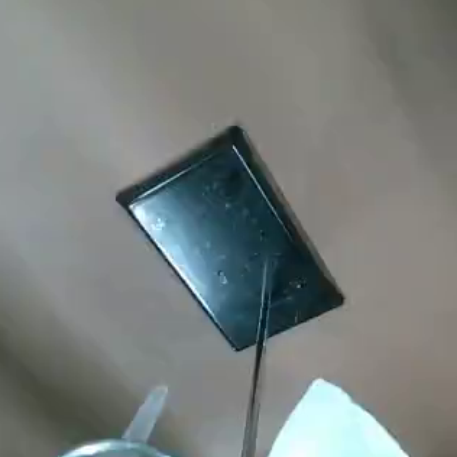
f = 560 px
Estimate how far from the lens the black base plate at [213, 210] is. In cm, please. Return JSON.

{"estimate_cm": 51.8}

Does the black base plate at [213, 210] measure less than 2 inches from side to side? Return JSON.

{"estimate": false}

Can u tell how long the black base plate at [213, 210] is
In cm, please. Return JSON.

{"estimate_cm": 20.1}

